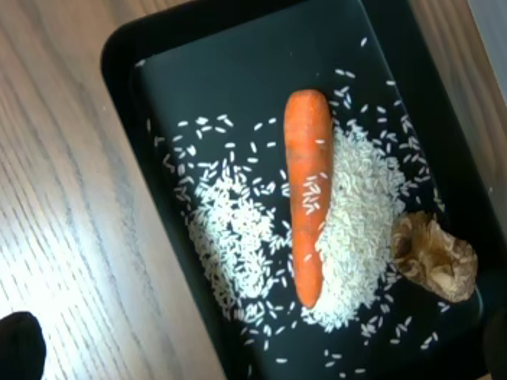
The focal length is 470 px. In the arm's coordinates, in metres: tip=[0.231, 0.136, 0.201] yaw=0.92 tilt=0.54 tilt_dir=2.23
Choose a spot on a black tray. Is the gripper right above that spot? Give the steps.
Black tray: at (210, 59)
Spot straight below the gripper: (215, 240)
Error right in the image ≈ -0.005 m
Error up in the image ≈ 0.118 m
Image right, in the arm's axes = (cos(yaw), sin(yaw)) = (cos(0.92), sin(0.92)) = (0.606, 0.796)
Image up, in the arm's axes = (-sin(yaw), cos(yaw)) = (-0.796, 0.606)
Move = error right * image right + error up * image up = -0.005 * (0.606, 0.796) + 0.118 * (-0.796, 0.606) = (-0.097, 0.068) m
Goal = tip + move = (0.231, 0.136) + (-0.097, 0.068) = (0.134, 0.204) m
Length of the move = sqrt((-0.097)^2 + 0.068^2) = 0.118 m
Lined up (within 0.02 m)? 0.118 >= 0.02, so no
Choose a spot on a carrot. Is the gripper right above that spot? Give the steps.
Carrot: at (309, 123)
Spot straight below the gripper: (215, 240)
Error right in the image ≈ 0.056 m
Error up in the image ≈ 0.074 m
Image right, in the arm's axes = (cos(yaw), sin(yaw)) = (cos(0.92), sin(0.92)) = (0.606, 0.796)
Image up, in the arm's axes = (-sin(yaw), cos(yaw)) = (-0.796, 0.606)
Move = error right * image right + error up * image up = 0.056 * (0.606, 0.796) + 0.074 * (-0.796, 0.606) = (-0.025, 0.089) m
Goal = tip + move = (0.231, 0.136) + (-0.025, 0.089) = (0.206, 0.225) m
Length of the move = sqrt((-0.025)^2 + 0.089^2) = 0.092 m
Lined up (within 0.02 m)? 0.092 >= 0.02, so no
